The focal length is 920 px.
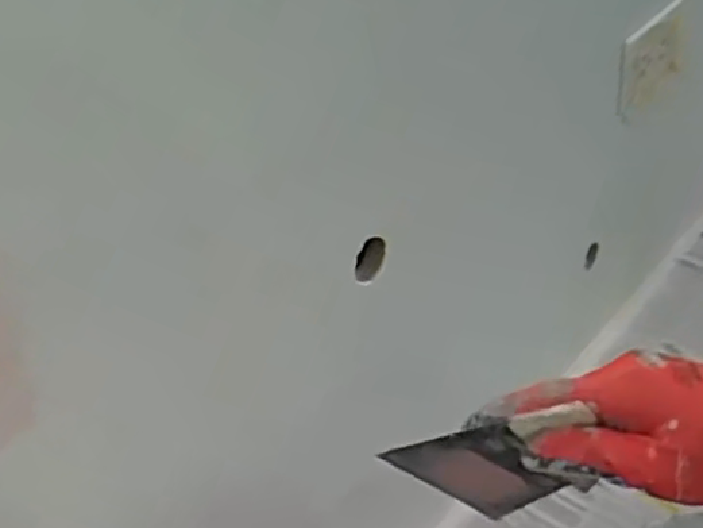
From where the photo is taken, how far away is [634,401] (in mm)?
445

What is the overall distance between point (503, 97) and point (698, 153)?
0.389 meters

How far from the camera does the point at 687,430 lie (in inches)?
17.23

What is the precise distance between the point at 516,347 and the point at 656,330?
0.845ft

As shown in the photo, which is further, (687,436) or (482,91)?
(482,91)

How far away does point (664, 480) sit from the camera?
0.440 metres

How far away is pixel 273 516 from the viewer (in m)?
0.630

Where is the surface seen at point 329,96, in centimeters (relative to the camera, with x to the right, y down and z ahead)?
(-1.8, -14.2, 78.3)

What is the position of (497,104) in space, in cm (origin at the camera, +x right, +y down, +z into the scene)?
(13.0, -14.3, 81.2)

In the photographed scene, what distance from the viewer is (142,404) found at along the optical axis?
52.8cm

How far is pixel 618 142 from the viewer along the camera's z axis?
0.969m

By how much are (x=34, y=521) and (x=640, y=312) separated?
0.718 m

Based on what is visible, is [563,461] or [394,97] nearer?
[563,461]

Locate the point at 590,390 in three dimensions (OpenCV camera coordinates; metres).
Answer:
(0.119, 0.064, 0.450)

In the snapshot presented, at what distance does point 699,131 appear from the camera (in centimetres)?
104.3

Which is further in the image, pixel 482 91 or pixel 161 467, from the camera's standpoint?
pixel 482 91

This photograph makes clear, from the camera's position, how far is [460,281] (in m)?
1.098

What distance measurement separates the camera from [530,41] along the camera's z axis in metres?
0.726

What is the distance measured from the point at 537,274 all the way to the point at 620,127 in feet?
0.795

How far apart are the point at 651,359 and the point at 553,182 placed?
1.780 feet

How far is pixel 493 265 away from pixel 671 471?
0.657 m

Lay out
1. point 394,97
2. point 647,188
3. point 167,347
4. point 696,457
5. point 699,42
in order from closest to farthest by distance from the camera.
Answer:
1. point 696,457
2. point 167,347
3. point 394,97
4. point 699,42
5. point 647,188

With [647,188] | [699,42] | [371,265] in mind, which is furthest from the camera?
[647,188]
